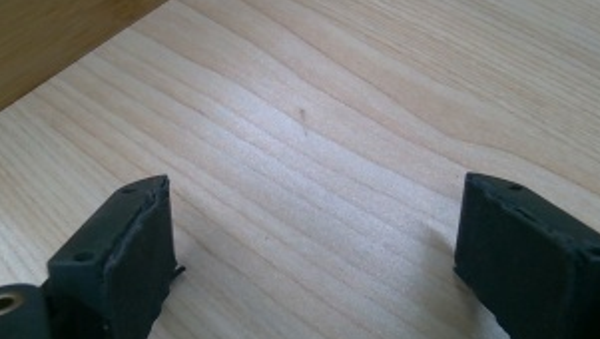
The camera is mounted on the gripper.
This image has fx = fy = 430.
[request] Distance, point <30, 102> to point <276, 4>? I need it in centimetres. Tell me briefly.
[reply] My estimate is 8.5 centimeters.
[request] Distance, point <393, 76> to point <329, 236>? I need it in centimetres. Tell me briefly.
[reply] My estimate is 5.7 centimeters.
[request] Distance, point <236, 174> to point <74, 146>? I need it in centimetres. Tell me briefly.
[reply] My estimate is 4.7 centimeters.
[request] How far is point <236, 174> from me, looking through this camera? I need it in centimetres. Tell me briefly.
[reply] I'd estimate 11.5 centimeters.
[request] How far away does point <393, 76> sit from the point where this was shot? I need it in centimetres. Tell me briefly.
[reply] Around 13.5 centimeters.
